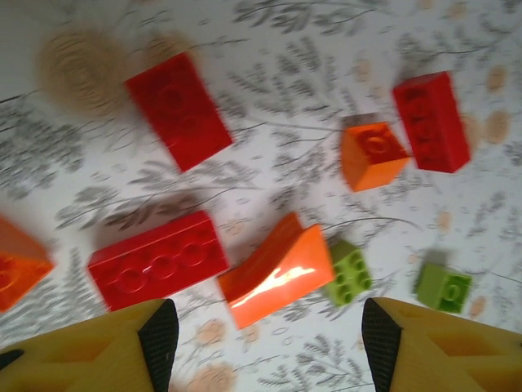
1. how far sideways is the orange wedge from the tool tip
Answer in a sentence.
That's 0.005 metres to the right.
2. How much reach is still needed along the approach axis to get level with the orange wedge? Tell me briefly.
Approximately 0.069 metres.
3. Camera distance of the long red block? Answer in a sentence.
That's 0.159 metres.
4. How far apart sideways are the gripper tips and the long red block, and in what direction? Tell me briefly.
Approximately 0.055 metres to the left.
